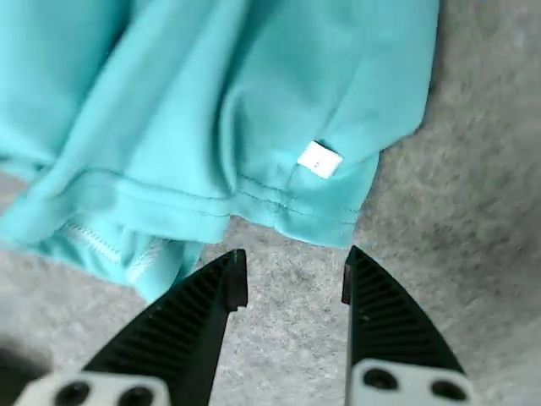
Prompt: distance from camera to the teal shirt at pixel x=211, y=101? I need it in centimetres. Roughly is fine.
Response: Close to 14 centimetres.

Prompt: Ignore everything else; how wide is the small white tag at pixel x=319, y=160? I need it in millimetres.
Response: 16 millimetres wide.

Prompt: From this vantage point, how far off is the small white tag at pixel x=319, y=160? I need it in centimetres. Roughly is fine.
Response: About 17 centimetres.

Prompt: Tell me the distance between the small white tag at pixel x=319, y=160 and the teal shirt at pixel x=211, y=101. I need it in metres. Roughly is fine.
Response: Just about 0.05 metres.

